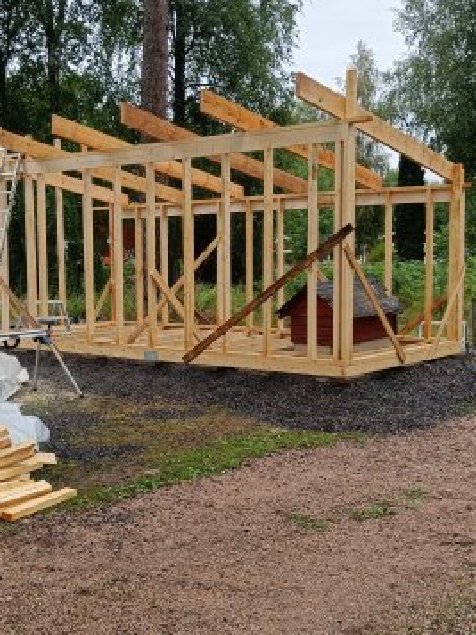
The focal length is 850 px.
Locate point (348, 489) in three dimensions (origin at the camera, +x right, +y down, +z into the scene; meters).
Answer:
(0.75, 1.18, 5.85)

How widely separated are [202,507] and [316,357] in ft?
13.8

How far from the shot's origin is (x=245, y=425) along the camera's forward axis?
26.1 feet

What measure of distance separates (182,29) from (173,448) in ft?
48.9

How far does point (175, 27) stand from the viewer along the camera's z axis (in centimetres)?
1981

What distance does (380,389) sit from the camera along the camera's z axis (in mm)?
9118

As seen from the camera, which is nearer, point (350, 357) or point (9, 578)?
point (9, 578)

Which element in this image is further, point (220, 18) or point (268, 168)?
point (220, 18)

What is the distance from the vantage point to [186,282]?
10706mm

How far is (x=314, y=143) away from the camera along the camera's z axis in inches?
369

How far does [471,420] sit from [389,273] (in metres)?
4.55

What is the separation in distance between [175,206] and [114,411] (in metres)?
5.55

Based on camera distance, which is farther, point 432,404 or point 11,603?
point 432,404

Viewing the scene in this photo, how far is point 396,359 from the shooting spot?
395 inches

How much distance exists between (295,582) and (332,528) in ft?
2.95

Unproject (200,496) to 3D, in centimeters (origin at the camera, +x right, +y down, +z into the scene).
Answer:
(-25, 119, 561)

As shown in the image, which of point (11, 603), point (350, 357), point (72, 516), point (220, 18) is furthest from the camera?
point (220, 18)

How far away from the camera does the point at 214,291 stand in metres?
16.1

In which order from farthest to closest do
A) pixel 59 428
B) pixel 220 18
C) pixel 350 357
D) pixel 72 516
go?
1. pixel 220 18
2. pixel 350 357
3. pixel 59 428
4. pixel 72 516

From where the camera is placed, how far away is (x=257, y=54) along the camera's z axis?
63.7ft

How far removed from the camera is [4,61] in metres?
19.8

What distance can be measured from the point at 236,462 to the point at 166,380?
3.54m

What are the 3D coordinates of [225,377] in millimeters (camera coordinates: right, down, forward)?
(-153, 706, 9981)
